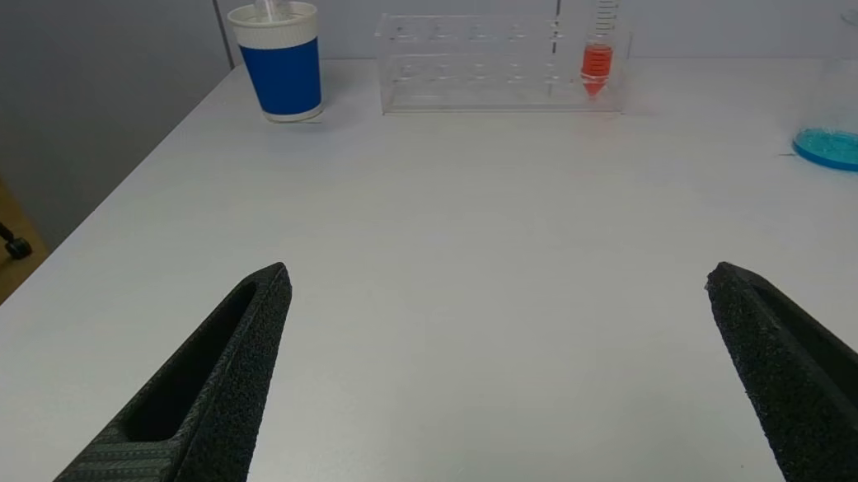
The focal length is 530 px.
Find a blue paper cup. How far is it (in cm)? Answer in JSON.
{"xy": [280, 58], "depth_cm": 47.1}
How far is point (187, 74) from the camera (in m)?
0.71
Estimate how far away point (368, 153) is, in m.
0.47
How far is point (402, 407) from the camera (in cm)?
25.8
